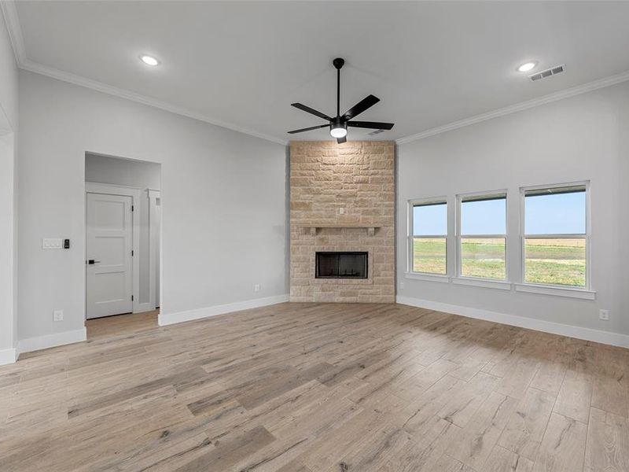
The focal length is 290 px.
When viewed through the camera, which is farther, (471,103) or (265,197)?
(265,197)

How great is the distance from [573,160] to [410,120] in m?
2.24

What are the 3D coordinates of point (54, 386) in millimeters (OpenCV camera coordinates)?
(-2212, 1286, 2552)

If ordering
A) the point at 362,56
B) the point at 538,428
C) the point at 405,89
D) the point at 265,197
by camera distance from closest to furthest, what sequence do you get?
the point at 538,428 → the point at 362,56 → the point at 405,89 → the point at 265,197

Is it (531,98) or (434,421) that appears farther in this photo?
(531,98)

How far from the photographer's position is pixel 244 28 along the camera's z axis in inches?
107

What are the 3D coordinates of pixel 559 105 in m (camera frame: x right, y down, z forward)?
(3.24, -1.73, 3.73)

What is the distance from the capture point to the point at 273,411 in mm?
2118

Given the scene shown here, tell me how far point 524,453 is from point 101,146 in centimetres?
508

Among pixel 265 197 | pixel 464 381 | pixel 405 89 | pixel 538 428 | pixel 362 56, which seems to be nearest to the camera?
pixel 538 428

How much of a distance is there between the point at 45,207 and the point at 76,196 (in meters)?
0.32

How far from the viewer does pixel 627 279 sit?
3.26 meters

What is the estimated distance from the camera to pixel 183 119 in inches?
176

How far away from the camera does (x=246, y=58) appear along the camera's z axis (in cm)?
315

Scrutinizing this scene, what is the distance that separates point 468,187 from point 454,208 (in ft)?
1.31

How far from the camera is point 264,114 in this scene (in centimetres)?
453

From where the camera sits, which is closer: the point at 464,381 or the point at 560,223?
the point at 464,381

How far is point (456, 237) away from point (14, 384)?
5.64 meters

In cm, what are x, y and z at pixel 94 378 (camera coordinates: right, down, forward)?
(-197, 128, 267)

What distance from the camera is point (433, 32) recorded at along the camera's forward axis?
268 cm

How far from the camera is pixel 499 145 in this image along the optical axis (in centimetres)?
428

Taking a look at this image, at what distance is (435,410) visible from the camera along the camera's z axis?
2.10 meters

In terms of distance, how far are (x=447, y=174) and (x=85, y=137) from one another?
17.3ft
